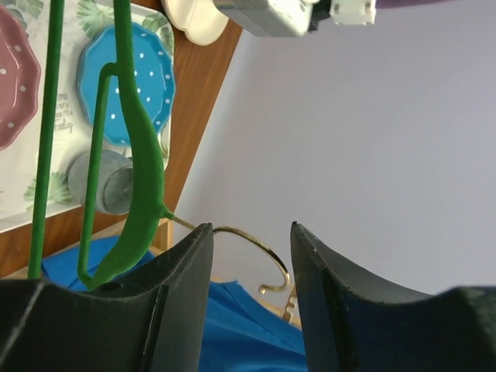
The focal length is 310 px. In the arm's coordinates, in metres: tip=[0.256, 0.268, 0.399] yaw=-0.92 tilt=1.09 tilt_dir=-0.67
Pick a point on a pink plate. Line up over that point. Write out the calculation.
Pink plate: pixel (19, 66)
Going straight down, the gripper lands at: (157, 191)
Error right in the image ≈ 0.103 m (measured parallel to the ground, though from here the point appears left of the landing spot)
Error up in the image ≈ 0.005 m
Image right, in the arm's axes = (cos(yaw), sin(yaw)) = (cos(-0.92), sin(-0.92)) = (0.606, -0.796)
Image up, in the arm's axes = (-sin(yaw), cos(yaw)) = (0.796, 0.606)
Move = error right × image right + error up × image up = 0.103 × (0.606, -0.796) + 0.005 × (0.796, 0.606) = (0.066, -0.079) m
Goal = tip + move = (0.256, 0.268) + (0.066, -0.079) = (0.322, 0.189) m
Distance to move = √(0.066² + (-0.079)²) = 0.103 m
Lined up to begin with (within 0.02 m)? 0.103 ≥ 0.02, so no
